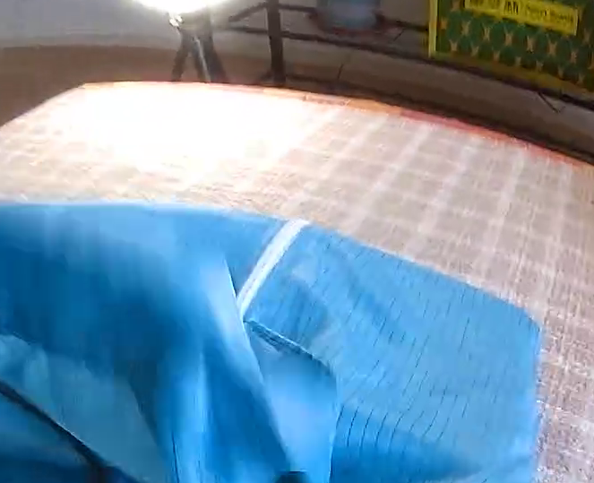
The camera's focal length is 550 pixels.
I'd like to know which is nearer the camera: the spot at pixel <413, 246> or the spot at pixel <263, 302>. spot at pixel <263, 302>
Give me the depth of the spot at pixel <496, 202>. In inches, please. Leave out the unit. 18.0
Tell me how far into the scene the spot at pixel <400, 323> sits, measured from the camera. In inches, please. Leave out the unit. 11.1
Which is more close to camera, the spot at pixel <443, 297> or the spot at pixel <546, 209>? spot at pixel <443, 297>
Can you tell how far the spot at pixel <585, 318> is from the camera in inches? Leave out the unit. 14.1
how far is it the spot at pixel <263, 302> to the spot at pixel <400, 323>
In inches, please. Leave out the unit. 2.8
